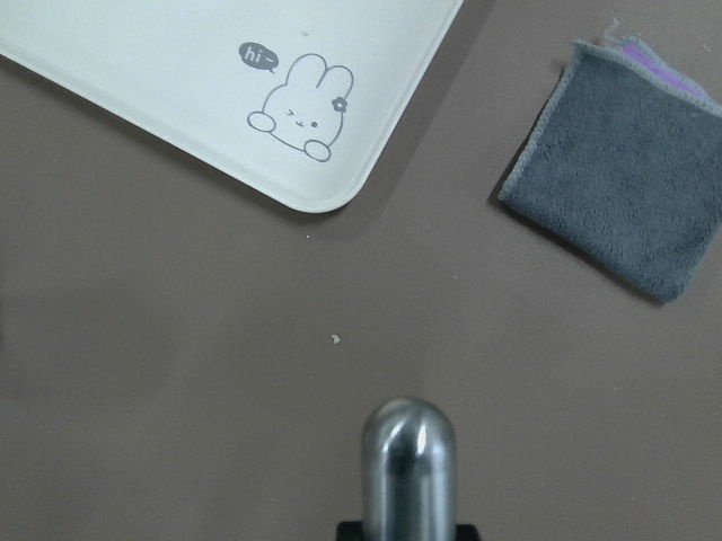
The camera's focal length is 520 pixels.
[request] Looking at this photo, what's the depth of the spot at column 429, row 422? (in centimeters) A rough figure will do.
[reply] That's 14 cm.
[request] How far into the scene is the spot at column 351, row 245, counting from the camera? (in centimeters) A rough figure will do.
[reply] It's roughly 33 cm from the lens.
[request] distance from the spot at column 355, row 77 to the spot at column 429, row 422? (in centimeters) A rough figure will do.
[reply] Roughly 26 cm in a straight line.
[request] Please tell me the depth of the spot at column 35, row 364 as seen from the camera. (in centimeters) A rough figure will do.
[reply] Maybe 33 cm.
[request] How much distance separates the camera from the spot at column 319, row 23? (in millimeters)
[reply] The camera is 344 mm from the spot at column 319, row 23.
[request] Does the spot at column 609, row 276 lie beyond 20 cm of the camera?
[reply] Yes.
